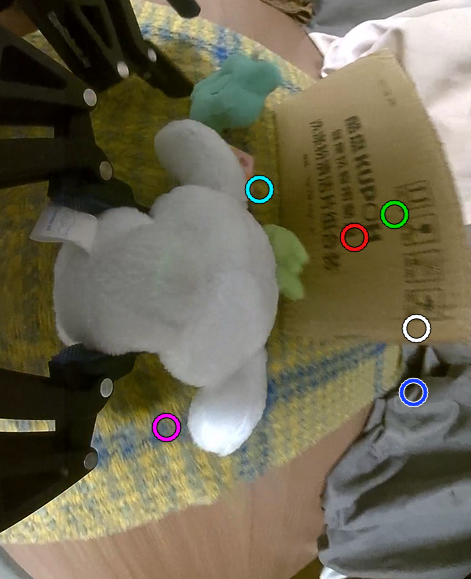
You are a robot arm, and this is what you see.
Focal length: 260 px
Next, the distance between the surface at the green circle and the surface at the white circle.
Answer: 6.9 centimeters
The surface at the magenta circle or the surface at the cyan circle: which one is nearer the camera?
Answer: The surface at the magenta circle
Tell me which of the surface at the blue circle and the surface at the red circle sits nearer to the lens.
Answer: The surface at the red circle
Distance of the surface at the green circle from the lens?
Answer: 13.2 centimeters
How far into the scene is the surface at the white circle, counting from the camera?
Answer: 11.9 centimeters
